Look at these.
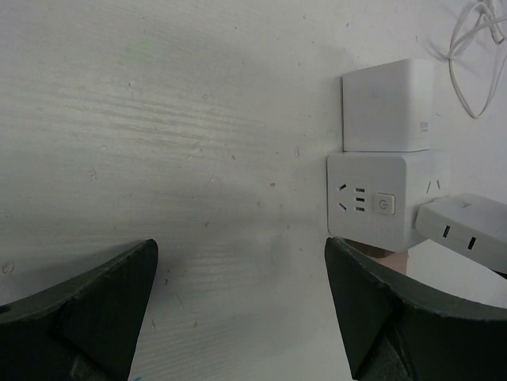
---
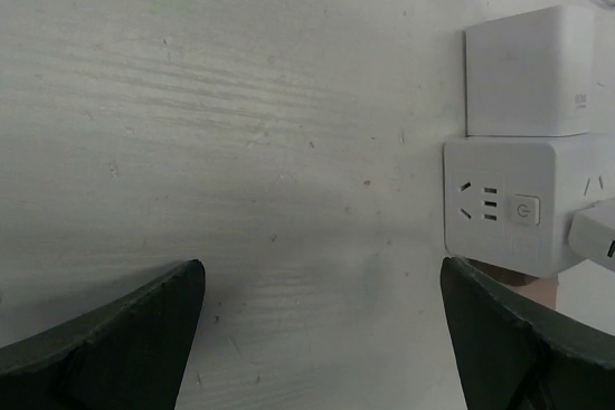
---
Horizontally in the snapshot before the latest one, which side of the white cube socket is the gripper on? Left
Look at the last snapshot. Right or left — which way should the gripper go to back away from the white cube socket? Left
